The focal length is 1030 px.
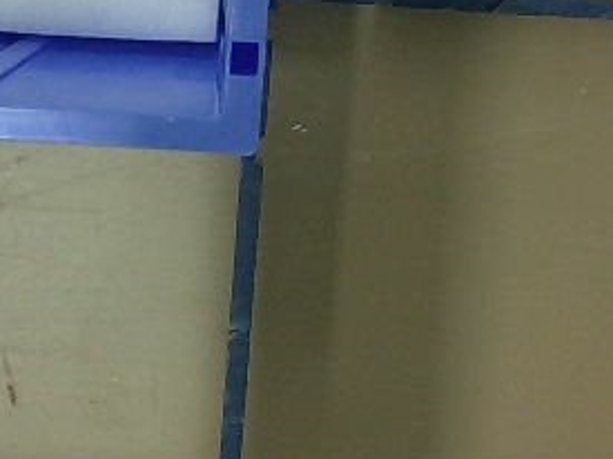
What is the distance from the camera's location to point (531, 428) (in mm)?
502

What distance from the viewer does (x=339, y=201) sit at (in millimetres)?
464

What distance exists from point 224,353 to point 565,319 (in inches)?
6.24

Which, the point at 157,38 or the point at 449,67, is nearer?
the point at 157,38

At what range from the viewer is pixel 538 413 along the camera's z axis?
500 mm

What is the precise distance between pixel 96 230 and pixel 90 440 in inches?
4.03

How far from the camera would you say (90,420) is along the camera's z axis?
0.49 meters

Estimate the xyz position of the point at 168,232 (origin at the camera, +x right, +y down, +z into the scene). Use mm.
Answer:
(-62, 1, 463)

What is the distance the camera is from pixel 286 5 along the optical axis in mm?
436

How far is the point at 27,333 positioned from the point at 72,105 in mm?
187

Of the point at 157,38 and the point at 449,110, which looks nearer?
the point at 157,38

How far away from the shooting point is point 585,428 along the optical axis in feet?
1.65

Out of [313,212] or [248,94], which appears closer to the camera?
[248,94]

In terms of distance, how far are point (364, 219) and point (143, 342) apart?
11.6cm

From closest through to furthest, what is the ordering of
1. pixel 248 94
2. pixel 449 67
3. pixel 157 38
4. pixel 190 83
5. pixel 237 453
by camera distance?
pixel 248 94
pixel 190 83
pixel 157 38
pixel 449 67
pixel 237 453

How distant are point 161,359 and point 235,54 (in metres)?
0.21

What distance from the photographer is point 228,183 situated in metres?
0.46

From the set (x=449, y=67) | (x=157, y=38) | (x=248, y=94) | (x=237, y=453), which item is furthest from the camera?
(x=237, y=453)

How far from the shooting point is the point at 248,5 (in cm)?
30.3

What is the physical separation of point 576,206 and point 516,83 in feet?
0.21

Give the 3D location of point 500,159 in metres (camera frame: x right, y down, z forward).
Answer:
(0.086, -0.032, 0.462)

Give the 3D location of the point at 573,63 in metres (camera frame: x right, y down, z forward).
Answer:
(0.117, -0.073, 0.451)

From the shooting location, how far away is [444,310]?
482 mm
